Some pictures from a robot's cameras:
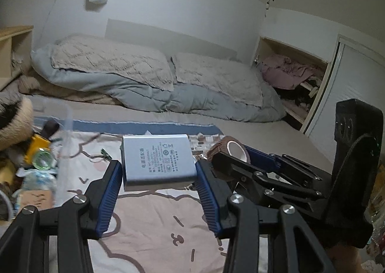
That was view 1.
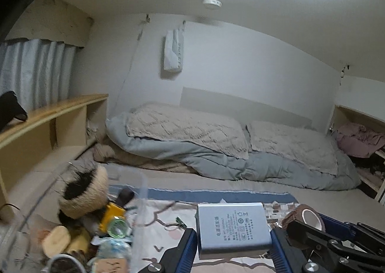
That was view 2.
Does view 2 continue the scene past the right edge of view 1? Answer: no
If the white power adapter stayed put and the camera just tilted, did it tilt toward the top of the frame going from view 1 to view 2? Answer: yes
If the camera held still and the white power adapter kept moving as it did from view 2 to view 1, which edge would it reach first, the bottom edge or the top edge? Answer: the top edge
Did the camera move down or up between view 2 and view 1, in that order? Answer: down
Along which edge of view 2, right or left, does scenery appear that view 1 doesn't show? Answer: left
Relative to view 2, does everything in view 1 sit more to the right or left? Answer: left
